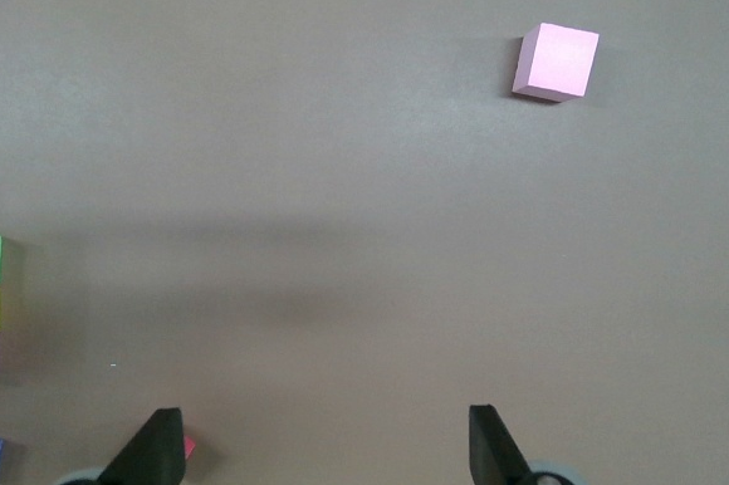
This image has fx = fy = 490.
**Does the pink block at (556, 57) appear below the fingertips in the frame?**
No.

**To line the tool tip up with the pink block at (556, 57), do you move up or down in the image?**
Camera frame says up.

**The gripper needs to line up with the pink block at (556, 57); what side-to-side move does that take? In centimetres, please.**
Just about 21.0cm to the right.

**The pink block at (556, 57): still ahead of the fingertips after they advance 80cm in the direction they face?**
no

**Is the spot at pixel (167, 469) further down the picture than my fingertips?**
Yes.

